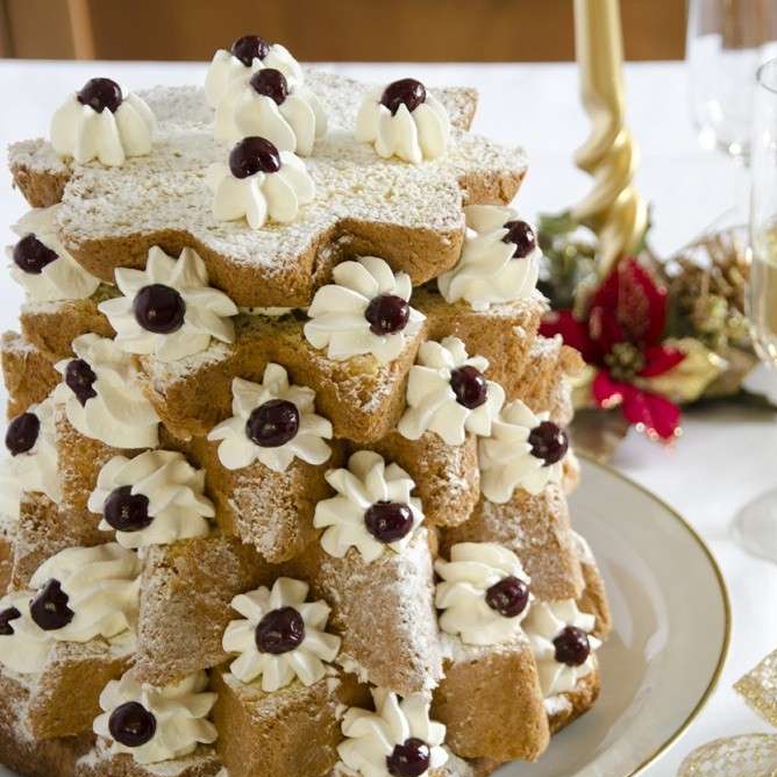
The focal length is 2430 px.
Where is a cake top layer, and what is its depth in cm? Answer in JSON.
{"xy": [271, 250], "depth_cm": 75.2}
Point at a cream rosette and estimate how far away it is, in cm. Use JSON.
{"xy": [169, 307], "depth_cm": 74.6}
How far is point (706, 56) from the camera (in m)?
1.09
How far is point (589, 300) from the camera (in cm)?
104.2
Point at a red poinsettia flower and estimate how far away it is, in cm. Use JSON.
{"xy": [626, 346], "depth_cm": 103.4}
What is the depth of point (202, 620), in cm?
79.6
